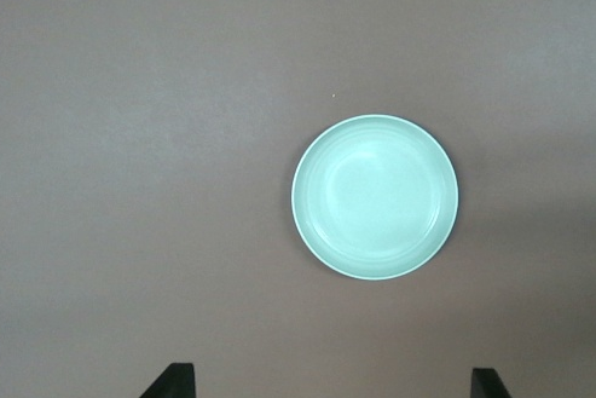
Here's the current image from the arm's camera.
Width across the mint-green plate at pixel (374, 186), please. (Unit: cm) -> Close to 18.7 centimetres.
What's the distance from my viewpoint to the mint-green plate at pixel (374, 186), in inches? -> I'd estimate 21.4 inches.
